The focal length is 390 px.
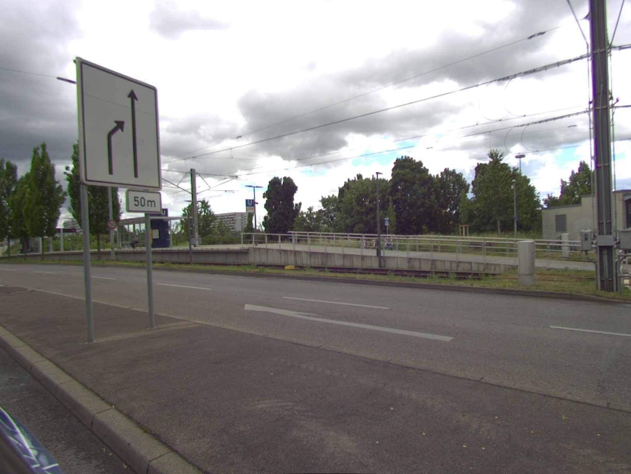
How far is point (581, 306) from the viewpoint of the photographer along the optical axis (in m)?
7.80

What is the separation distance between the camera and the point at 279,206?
5925 cm

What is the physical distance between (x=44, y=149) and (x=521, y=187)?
132ft

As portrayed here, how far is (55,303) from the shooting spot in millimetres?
8701

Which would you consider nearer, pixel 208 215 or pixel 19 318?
pixel 19 318

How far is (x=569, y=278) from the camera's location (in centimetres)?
1276

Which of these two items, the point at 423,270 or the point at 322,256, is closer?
the point at 423,270

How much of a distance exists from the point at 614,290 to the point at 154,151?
34.0ft

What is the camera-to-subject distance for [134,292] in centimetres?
1166

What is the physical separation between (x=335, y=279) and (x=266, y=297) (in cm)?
366

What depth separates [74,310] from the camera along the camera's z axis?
7730 millimetres

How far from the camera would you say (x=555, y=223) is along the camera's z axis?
30.3 meters

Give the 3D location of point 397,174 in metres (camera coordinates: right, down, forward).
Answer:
(9.46, -6.89, 44.65)

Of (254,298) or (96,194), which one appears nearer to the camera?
(254,298)

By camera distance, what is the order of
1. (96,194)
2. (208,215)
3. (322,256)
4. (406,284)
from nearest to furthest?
(406,284), (322,256), (96,194), (208,215)

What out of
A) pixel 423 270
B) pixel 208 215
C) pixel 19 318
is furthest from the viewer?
pixel 208 215

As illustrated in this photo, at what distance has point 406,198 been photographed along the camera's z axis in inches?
1733

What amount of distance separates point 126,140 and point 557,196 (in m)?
38.9

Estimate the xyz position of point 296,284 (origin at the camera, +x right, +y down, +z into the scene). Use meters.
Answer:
(-0.60, 1.46, 12.52)

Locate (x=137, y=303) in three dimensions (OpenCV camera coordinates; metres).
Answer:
(-4.18, 1.53, 9.43)

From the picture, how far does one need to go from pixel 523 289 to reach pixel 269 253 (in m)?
17.4

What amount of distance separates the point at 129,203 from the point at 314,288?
6.58 meters

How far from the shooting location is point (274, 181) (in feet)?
199
